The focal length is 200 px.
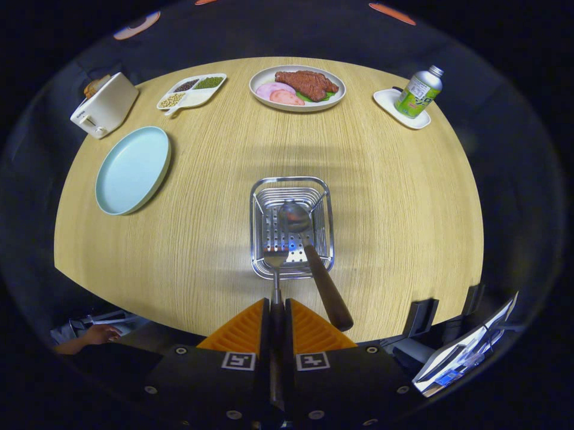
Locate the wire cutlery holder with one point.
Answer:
[291, 227]

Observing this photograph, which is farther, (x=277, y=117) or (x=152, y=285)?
(x=277, y=117)

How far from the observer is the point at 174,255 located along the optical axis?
0.875 feet

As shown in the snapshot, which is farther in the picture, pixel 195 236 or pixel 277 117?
pixel 277 117

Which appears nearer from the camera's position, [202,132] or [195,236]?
[195,236]

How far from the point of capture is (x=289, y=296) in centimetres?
25.9

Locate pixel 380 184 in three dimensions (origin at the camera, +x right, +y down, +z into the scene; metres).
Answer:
(0.153, -0.059, 0.291)

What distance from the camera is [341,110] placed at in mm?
329

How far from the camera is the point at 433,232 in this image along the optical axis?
0.885 feet

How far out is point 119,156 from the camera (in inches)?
11.41

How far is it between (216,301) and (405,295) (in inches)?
11.69

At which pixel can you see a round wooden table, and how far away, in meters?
(393, 197), 0.286 meters

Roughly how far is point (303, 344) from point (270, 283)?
0.615ft

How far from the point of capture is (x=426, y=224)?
10.76 inches

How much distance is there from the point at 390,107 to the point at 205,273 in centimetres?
53.0

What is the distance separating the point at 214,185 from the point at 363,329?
356 millimetres

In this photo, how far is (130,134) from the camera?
28.0 centimetres

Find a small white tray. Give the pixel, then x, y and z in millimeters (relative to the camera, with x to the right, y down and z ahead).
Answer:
[390,104], at (245, -299, 340)

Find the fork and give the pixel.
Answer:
(276, 263)

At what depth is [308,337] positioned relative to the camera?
0.085 meters

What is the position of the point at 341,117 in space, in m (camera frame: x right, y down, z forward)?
(0.106, -0.217, 0.324)
